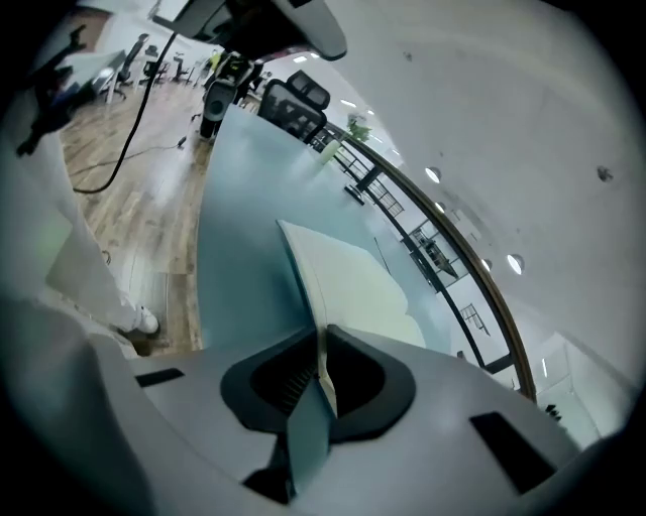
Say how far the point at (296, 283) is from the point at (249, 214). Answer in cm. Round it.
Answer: 10 cm
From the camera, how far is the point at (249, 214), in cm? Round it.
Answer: 16 cm
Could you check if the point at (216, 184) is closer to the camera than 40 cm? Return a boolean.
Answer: true
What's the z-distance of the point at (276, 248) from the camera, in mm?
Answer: 155 mm
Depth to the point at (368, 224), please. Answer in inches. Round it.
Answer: 19 in
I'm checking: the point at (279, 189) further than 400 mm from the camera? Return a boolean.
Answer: false
